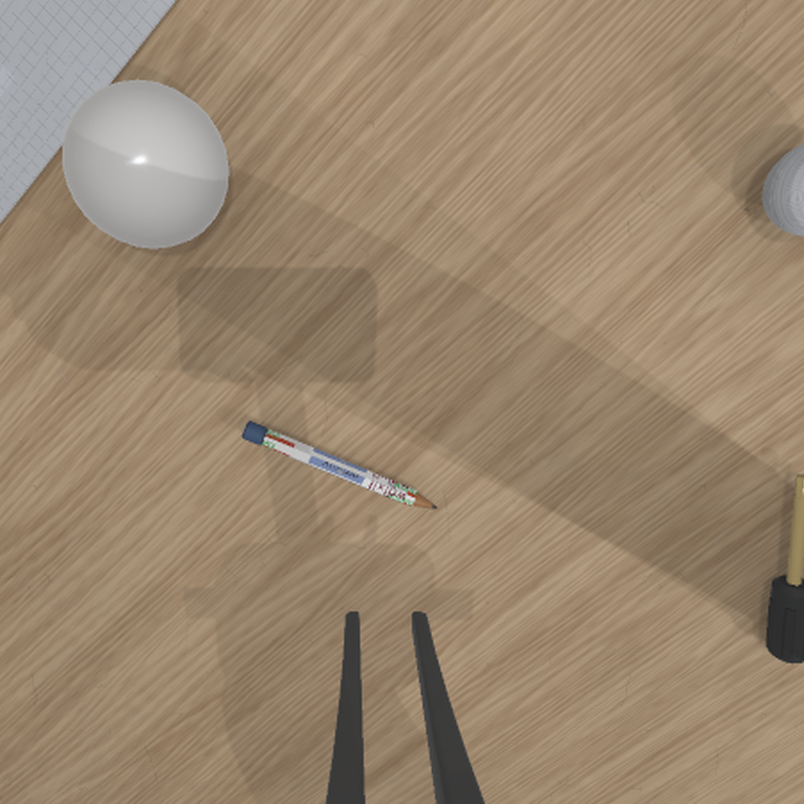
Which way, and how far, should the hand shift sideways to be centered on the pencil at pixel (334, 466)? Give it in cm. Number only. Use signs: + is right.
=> -1.7
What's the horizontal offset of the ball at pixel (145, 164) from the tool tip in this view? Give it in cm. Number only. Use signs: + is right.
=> -7.5
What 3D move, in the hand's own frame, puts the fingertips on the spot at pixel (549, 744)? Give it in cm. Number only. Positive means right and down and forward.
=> [10.3, 17.9, 12.4]
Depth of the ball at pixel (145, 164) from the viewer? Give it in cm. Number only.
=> 19.0
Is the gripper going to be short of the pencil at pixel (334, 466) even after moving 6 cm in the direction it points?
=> yes
